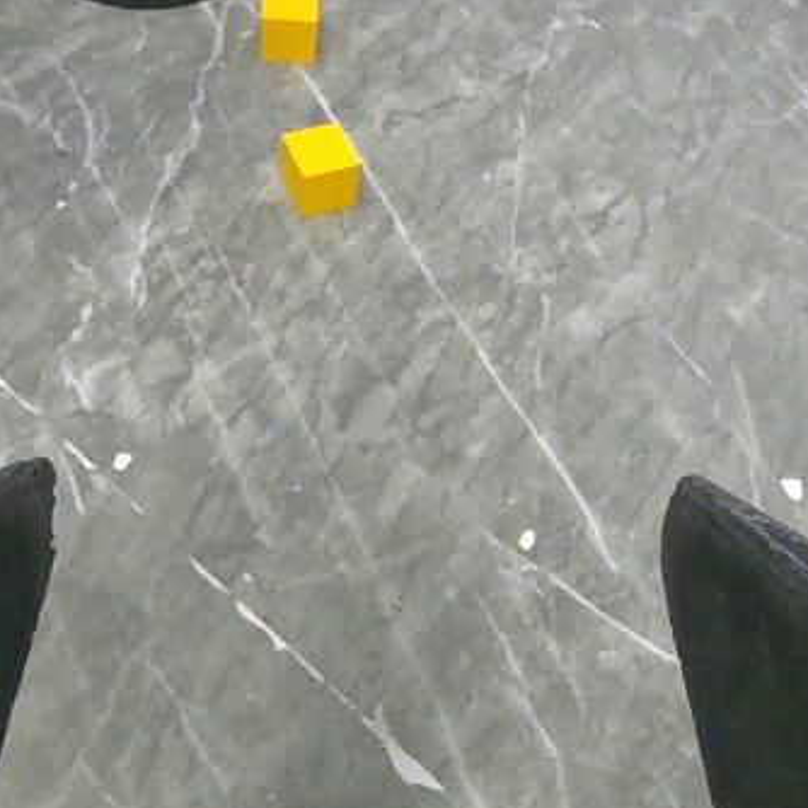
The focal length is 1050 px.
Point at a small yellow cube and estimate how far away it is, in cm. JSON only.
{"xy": [320, 156], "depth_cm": 41.9}
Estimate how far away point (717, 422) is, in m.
0.402
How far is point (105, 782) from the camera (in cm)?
30.3
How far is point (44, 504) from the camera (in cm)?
15.0
